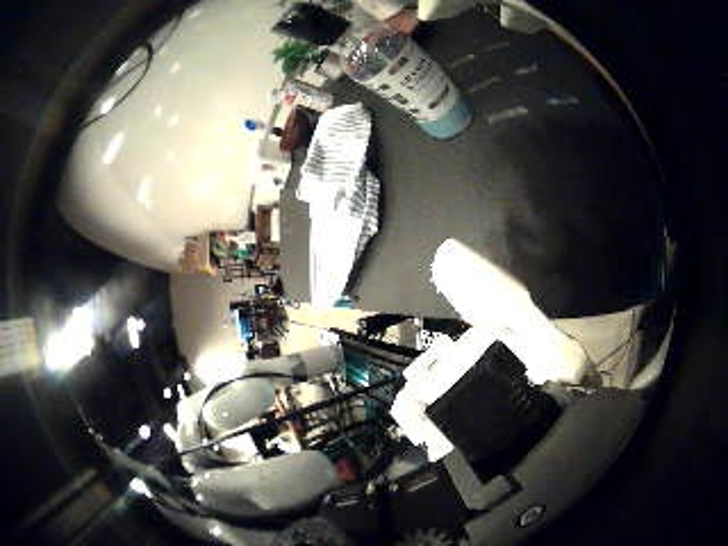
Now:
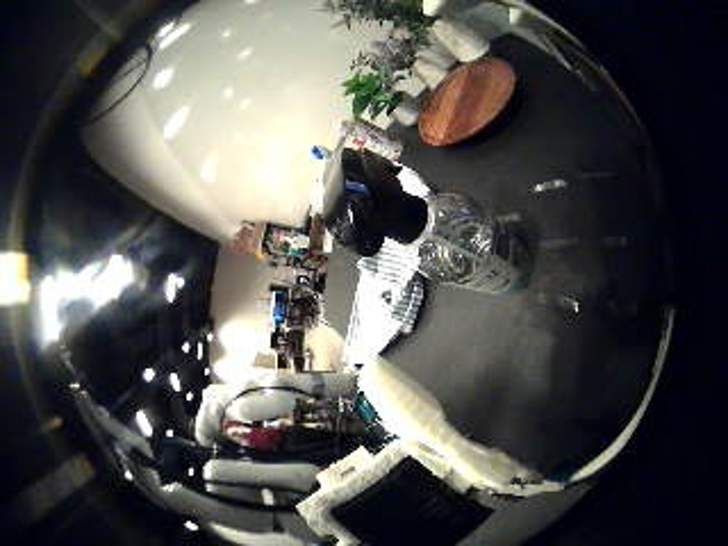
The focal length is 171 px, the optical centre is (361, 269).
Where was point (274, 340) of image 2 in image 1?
[250, 358]
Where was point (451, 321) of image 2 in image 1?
[417, 190]
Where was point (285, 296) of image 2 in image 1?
[248, 310]
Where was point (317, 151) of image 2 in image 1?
[250, 123]
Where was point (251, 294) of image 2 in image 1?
[215, 322]
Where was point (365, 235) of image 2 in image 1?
moved
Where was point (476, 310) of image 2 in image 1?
[437, 163]
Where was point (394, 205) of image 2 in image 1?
moved
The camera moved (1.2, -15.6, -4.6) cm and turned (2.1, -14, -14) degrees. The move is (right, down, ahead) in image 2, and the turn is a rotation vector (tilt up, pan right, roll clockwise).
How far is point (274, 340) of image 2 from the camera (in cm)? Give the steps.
In image 1: (250, 358)
Lens distortion: too large to triangulate
Depth by eye ≈ 505.4 cm
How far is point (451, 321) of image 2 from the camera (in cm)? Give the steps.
In image 1: (417, 190)
Lens distortion: too large to triangulate
Depth by eye ≈ 24.1 cm
